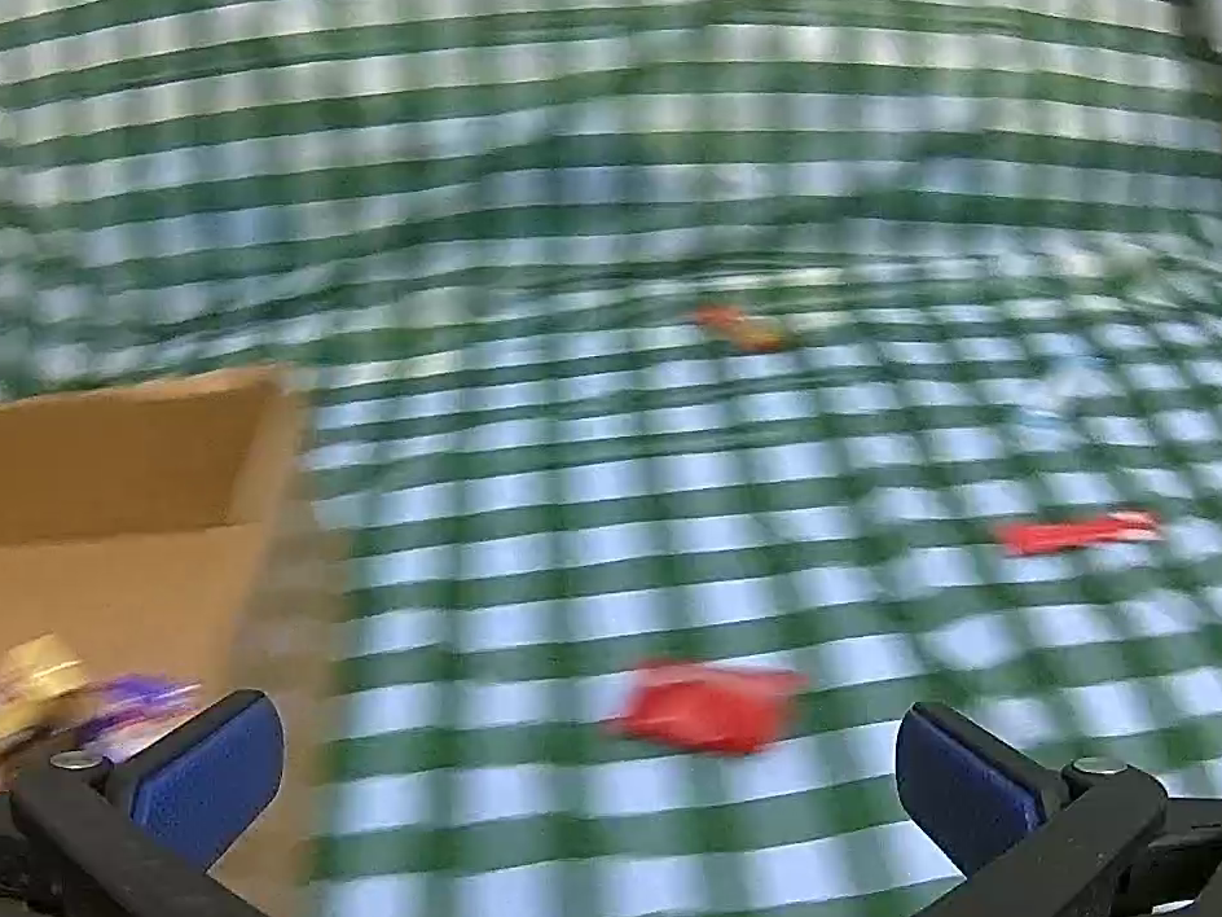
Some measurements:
> Let me know the depth of the red snack packet. Roughly is fine.
approx. 44 centimeters
> In the real world, how long is the red snack packet? Roughly is fine.
approx. 8 centimeters
> Work out how far the box at x=83, y=452 is from the red snack packet at x=704, y=707. Roughly is fine.
approx. 38 centimeters
